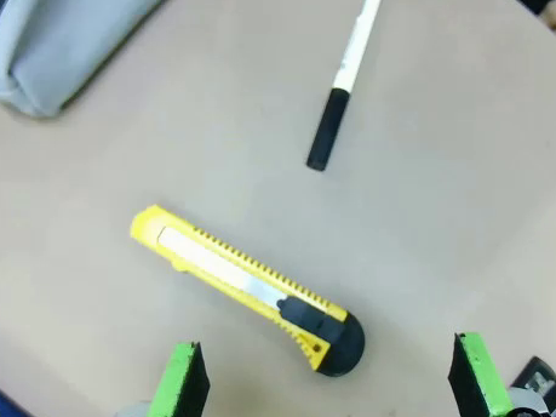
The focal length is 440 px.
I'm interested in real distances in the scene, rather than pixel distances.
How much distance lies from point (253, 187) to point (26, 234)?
143mm

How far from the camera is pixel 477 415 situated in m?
0.099

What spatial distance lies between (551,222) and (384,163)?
0.421 feet

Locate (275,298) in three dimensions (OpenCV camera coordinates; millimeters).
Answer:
(-1, 48, 234)

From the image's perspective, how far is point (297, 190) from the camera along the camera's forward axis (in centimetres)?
25.4

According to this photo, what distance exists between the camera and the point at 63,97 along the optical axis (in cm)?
23.3

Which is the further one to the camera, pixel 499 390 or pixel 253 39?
pixel 253 39

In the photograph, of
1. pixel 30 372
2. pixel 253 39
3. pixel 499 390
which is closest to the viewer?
pixel 499 390

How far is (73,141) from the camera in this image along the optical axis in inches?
9.85

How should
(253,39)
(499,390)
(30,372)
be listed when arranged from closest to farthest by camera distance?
1. (499,390)
2. (30,372)
3. (253,39)

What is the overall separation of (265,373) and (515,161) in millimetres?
211

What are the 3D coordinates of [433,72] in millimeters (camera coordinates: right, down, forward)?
(102, -92, 273)

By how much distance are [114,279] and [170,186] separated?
6.2 cm

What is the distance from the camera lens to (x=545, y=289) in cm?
25.5

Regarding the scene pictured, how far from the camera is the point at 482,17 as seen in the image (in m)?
0.285

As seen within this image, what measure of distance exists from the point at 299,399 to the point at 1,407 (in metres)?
0.185

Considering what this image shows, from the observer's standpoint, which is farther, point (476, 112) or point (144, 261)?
point (476, 112)

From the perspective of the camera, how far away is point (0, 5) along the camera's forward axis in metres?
0.173

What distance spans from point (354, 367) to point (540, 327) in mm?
133

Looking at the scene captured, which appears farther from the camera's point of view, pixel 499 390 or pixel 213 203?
pixel 213 203

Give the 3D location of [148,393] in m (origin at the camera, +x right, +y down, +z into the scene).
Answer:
(-0.075, 0.104, 0.230)

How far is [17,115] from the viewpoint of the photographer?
9.85 inches

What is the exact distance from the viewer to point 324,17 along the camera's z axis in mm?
274
